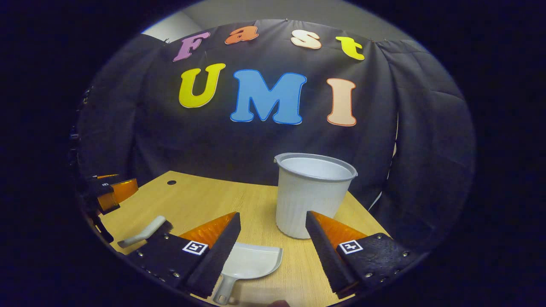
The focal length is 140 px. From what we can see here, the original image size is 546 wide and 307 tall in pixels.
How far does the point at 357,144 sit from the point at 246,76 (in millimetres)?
681

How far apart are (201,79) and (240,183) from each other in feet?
2.165

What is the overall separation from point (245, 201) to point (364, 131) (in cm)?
71.3

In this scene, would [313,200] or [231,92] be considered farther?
[231,92]

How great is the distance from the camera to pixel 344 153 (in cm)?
64.6

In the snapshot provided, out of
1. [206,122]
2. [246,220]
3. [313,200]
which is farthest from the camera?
[206,122]

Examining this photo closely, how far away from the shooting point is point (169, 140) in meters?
0.607

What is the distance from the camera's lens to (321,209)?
0.950 ft

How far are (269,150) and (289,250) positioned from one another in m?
0.483

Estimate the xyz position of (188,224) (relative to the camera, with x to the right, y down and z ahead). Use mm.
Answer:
(-276, 247, 324)

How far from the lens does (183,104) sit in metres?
0.559

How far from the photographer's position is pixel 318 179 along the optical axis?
0.266m

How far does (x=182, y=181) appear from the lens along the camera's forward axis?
593 millimetres

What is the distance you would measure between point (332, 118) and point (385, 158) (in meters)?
0.490

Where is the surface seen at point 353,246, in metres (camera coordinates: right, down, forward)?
(0.056, 0.071, 0.064)

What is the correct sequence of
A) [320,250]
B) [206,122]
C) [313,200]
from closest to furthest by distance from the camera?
[320,250]
[313,200]
[206,122]

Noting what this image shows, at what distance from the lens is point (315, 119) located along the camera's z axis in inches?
23.43

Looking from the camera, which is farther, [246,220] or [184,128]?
[184,128]

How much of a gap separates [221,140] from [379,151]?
889 millimetres

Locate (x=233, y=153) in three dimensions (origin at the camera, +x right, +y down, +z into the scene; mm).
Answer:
(-199, -20, 644)

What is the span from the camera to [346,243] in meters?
0.070

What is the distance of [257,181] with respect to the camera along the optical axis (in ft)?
2.256

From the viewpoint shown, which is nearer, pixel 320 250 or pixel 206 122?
pixel 320 250
